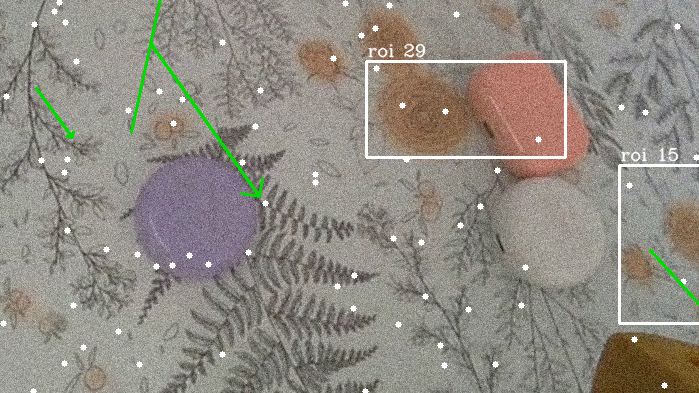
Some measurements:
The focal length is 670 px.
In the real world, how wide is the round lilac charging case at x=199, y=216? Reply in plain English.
Maybe 50 millimetres.
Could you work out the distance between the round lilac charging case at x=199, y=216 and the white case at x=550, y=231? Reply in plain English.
151 millimetres
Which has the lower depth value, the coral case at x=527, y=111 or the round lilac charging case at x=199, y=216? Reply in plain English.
The round lilac charging case.
